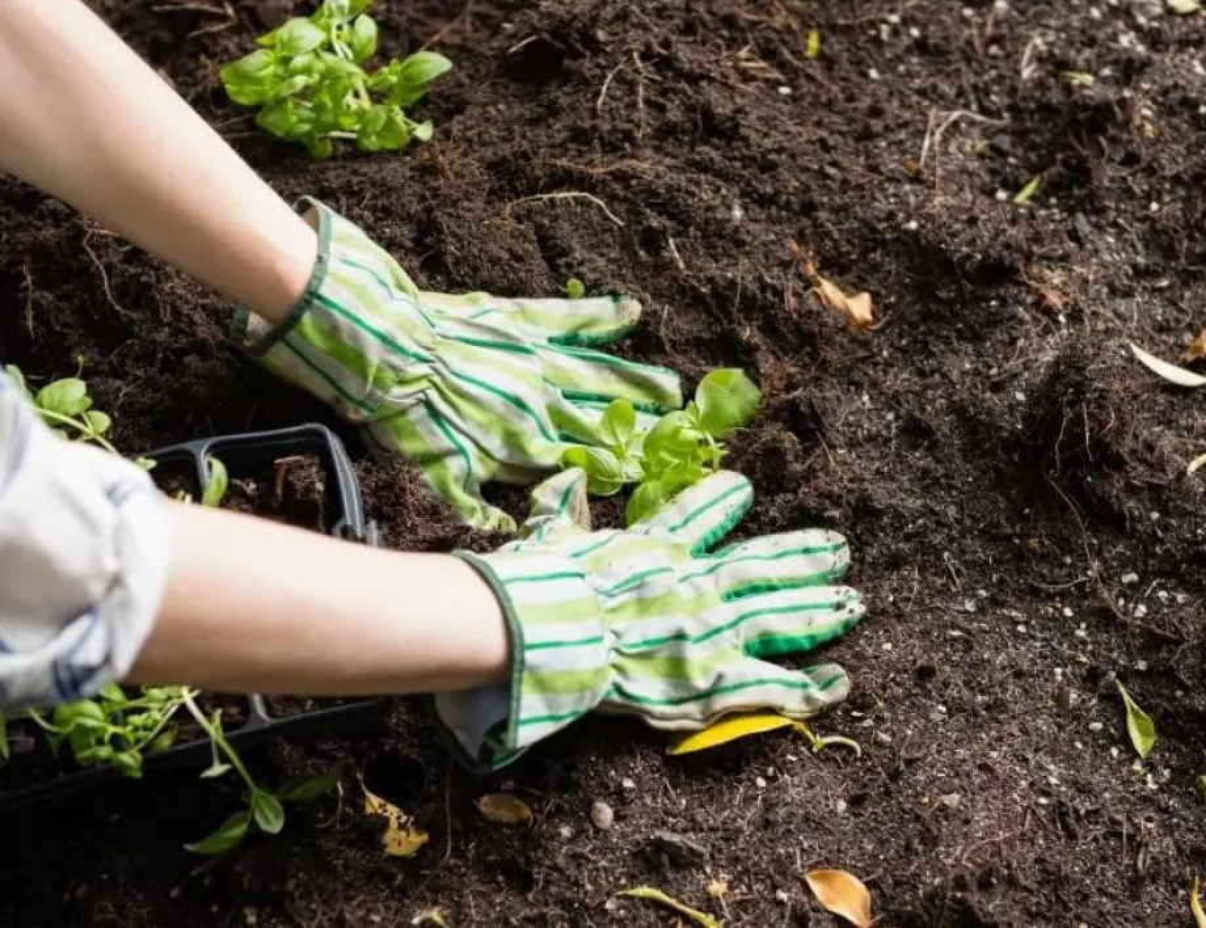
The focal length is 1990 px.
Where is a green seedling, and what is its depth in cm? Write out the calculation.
Position in the image: (666, 444)
Opposite edges: (587, 486), (760, 392)
Size in pixels = sqrt((760 - 587)^2 + (486 - 392)^2) = 197 px
Real size ≈ 11.1 cm
Distance from the camera = focal length * real size / size in pixels = 1990 * 11.1 / 197 = 112.1 cm
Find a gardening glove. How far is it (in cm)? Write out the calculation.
Position in the image: (454, 370)
Opposite edges: (241, 311), (650, 425)
Size in pixels = sqrt((650 - 241)^2 + (425 - 311)^2) = 425 px
Real size ≈ 23.7 cm
Distance from the camera = focal length * real size / size in pixels = 1990 * 23.7 / 425 = 111.0 cm
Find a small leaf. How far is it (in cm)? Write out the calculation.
Position in the image: (729, 732)
Opposite edges: (666, 751), (789, 718)
Size in pixels = sqrt((789 - 666)^2 + (751 - 718)^2) = 127 px
Real size ≈ 6.7 cm
Distance from the camera = focal length * real size / size in pixels = 1990 * 6.7 / 127 = 105.0 cm
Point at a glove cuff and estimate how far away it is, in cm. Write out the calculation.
Position in the image: (344, 323)
Opposite edges: (336, 409), (351, 223)
Size in pixels = sqrt((351 - 336)^2 + (409 - 223)^2) = 187 px
Real size ≈ 10.2 cm
Distance from the camera = focal length * real size / size in pixels = 1990 * 10.2 / 187 = 108.5 cm
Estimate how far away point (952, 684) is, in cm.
107.4
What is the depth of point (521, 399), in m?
1.117
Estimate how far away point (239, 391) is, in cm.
112.5
